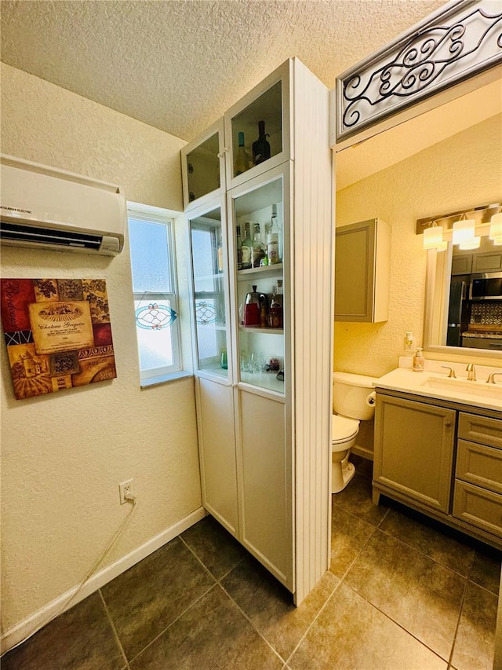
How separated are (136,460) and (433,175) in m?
2.67

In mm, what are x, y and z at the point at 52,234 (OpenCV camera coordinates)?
(-795, -401, 1054)

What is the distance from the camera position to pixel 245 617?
1.22 meters

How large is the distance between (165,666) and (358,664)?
30.5 inches

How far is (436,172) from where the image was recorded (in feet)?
6.00

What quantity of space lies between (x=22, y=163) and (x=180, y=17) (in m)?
0.77

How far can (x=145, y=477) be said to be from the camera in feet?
4.99

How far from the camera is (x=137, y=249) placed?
154 cm

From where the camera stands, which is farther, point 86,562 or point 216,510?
point 216,510

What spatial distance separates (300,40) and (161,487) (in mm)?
2303

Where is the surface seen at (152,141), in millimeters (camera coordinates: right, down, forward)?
(-531, -1040, 1422)

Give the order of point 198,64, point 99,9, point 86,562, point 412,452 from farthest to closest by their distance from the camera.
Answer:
1. point 412,452
2. point 86,562
3. point 198,64
4. point 99,9

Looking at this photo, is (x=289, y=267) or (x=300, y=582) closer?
(x=289, y=267)

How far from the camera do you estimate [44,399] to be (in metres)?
1.17

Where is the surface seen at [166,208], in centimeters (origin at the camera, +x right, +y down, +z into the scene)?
(-49, -73, 152)

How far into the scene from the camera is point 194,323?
1.65 meters

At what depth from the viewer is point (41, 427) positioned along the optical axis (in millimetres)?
1171

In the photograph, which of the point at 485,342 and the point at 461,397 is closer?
the point at 461,397

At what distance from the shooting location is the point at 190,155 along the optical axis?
1549mm

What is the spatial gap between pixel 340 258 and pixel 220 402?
4.71ft

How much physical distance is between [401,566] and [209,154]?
2509mm

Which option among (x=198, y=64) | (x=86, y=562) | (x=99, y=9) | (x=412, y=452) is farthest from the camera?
(x=412, y=452)

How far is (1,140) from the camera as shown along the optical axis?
1.03 metres
